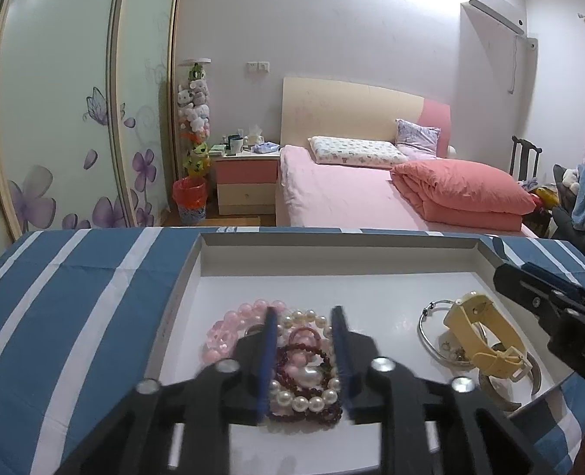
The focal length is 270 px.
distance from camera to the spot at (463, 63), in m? 1.70 meters
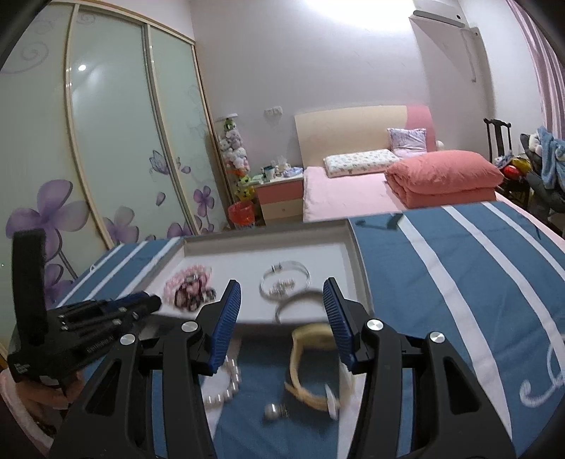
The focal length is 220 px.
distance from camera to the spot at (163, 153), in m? 1.38 meters
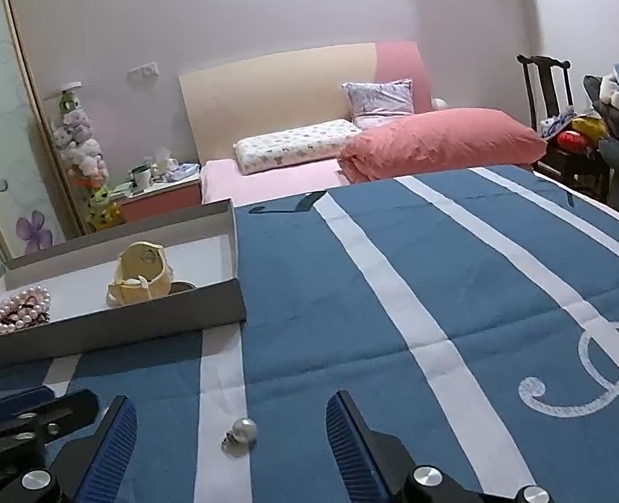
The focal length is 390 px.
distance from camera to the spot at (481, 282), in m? 0.29 meters
